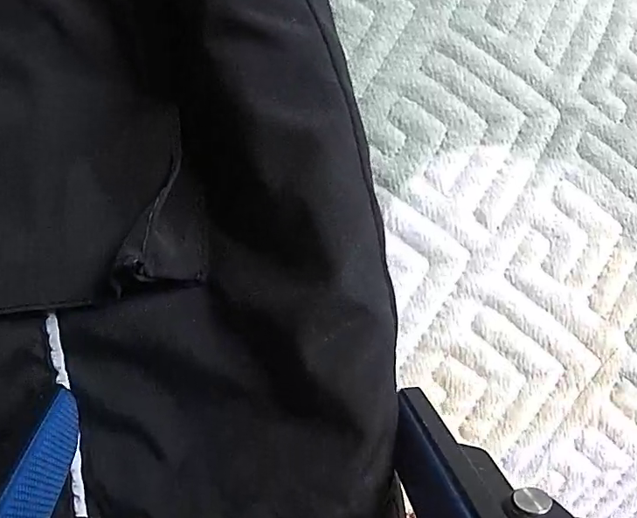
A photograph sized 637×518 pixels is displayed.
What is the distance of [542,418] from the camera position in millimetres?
141

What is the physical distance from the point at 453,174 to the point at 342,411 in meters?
0.07

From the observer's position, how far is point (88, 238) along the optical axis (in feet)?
0.44

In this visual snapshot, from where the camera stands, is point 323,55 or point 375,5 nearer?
point 323,55

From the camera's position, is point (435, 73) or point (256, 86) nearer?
point (256, 86)

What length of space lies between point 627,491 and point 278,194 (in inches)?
5.62

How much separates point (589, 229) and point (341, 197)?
7.6 cm

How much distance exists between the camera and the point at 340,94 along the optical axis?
0.391 ft

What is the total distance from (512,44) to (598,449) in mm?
121

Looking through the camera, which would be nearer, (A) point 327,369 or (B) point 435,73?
(A) point 327,369

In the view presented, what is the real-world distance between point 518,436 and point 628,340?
43 mm

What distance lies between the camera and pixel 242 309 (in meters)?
0.12

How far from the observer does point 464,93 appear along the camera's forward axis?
14.0 centimetres

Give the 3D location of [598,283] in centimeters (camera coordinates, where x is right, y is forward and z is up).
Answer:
(8.1, 13.8, -0.7)

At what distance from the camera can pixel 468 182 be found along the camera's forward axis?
0.463 feet

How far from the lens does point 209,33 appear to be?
116 millimetres

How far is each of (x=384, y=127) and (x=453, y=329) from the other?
0.06 m

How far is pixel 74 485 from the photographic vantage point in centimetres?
12.4

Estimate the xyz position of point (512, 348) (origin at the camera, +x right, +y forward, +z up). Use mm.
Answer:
(55, 141, -25)

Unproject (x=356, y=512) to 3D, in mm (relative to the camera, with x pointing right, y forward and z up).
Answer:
(10, 109, -56)

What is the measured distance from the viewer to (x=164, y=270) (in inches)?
5.02
